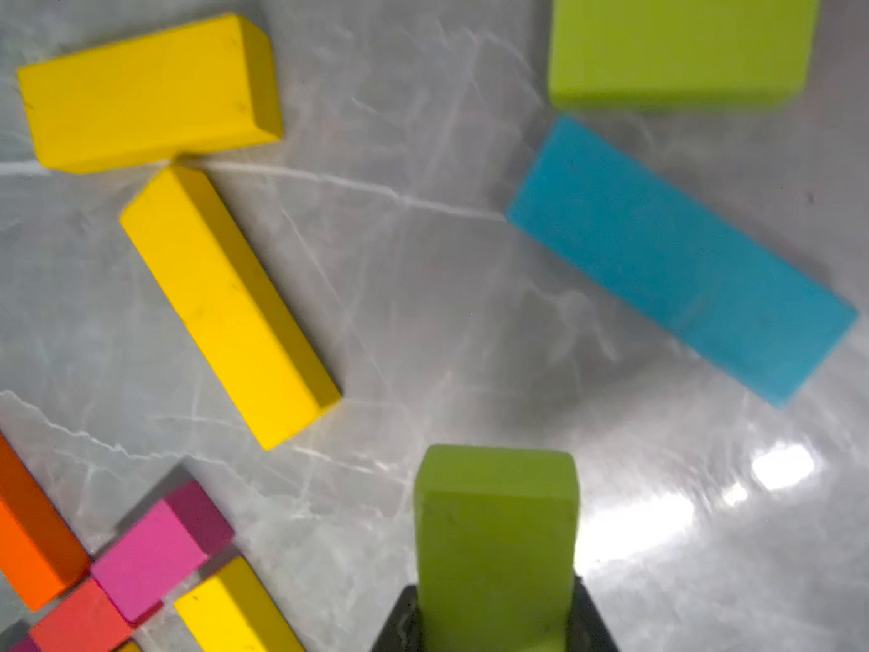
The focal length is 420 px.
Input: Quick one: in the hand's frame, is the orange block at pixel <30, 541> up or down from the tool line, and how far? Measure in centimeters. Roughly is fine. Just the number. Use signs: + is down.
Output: 6
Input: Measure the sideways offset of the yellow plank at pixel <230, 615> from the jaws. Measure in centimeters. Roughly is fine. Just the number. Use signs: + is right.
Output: -10
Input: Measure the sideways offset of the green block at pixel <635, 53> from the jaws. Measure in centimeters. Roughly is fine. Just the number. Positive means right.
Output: 4
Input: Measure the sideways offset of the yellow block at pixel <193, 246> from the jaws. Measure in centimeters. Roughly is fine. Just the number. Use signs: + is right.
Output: -10
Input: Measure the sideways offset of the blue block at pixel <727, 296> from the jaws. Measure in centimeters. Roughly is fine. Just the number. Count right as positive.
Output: 6
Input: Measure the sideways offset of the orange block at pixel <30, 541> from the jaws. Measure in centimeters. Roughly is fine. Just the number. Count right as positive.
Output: -20
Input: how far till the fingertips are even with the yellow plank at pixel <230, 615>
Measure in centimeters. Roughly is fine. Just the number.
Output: 5
